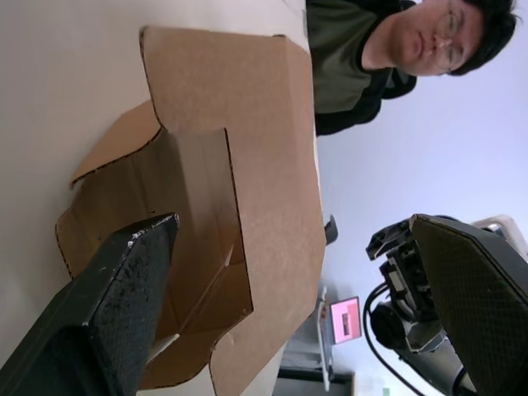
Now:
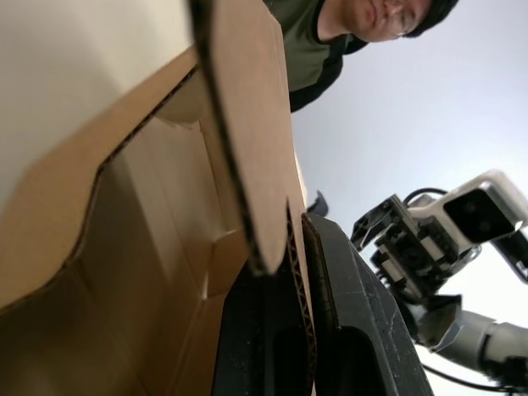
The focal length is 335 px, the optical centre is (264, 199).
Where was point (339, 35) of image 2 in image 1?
[383, 67]
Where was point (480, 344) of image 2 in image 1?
[458, 374]
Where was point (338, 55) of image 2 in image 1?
[379, 88]
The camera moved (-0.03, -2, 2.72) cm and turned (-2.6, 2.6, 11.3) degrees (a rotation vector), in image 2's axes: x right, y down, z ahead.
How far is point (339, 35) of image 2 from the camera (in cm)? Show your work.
Same point in image 1: (383, 67)
Lens distortion: small
With the camera's turn undone = (383, 67) rotated by (2.6, -2.6, -11.3) degrees = (339, 31)
Disparity in y = 31 - 35 = -4 px, too small to triangulate
Estimated depth ≈ 88.3 cm
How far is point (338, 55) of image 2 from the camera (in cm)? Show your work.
Same point in image 1: (379, 88)
Lens distortion: small
With the camera's turn undone = (379, 88) rotated by (2.6, -2.6, -11.3) degrees = (339, 53)
Disparity in y = 53 - 55 = -2 px, too small to triangulate
Estimated depth ≈ 91.0 cm
